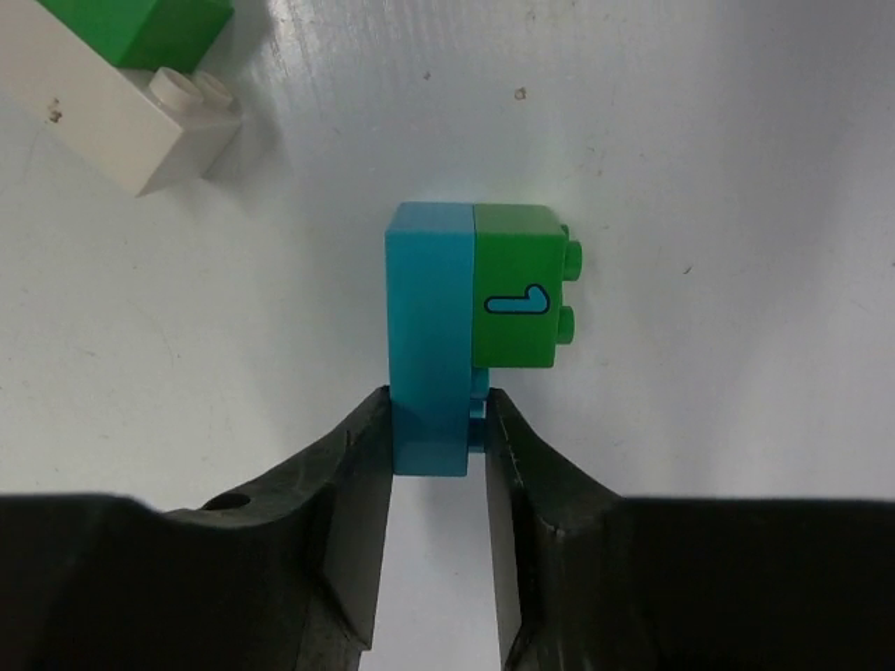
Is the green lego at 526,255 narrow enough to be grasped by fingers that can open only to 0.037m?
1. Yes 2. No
1. Yes

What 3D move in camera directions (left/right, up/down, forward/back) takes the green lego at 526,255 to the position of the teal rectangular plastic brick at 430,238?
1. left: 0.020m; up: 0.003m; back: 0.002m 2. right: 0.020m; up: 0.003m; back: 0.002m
1. left: 0.020m; up: 0.003m; back: 0.002m

